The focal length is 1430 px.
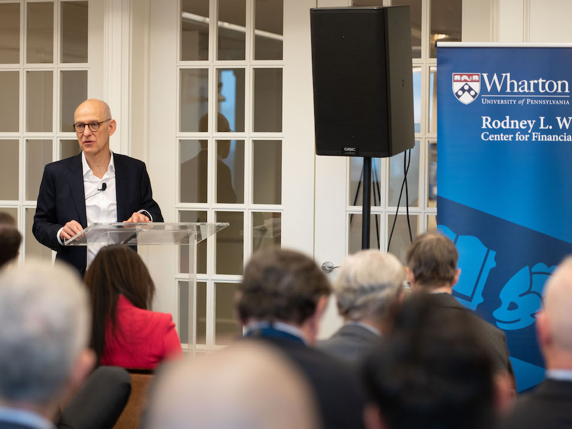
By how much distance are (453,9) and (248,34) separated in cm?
119

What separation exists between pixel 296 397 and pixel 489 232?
5373mm

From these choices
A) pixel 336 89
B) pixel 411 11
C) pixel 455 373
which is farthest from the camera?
pixel 411 11

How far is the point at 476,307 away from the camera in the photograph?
272 inches

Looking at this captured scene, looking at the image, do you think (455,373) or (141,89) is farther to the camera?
(141,89)

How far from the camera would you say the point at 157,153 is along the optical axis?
27.9 ft

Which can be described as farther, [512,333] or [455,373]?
[512,333]

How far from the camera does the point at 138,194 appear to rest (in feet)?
23.8

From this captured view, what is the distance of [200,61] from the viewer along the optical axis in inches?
332

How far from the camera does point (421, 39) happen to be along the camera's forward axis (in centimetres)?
805

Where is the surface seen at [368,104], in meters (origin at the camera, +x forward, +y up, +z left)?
(6.72, 0.52, -0.39)

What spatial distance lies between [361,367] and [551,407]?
0.61 metres

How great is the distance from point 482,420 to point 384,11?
15.0 ft

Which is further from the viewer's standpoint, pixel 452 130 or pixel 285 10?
pixel 285 10

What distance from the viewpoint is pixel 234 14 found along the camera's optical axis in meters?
8.36

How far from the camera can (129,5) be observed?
26.8 ft

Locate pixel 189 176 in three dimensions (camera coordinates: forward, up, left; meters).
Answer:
(8.50, 0.23, 0.57)

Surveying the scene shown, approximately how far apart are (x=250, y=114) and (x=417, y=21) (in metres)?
1.11

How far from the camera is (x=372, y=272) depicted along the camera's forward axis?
4145 millimetres

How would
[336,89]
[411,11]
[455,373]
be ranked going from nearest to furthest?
[455,373] < [336,89] < [411,11]

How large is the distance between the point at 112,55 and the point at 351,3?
139 cm

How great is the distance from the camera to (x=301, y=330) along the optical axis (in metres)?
3.24

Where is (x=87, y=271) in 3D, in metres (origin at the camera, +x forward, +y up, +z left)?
(5.01, -0.20, 0.69)
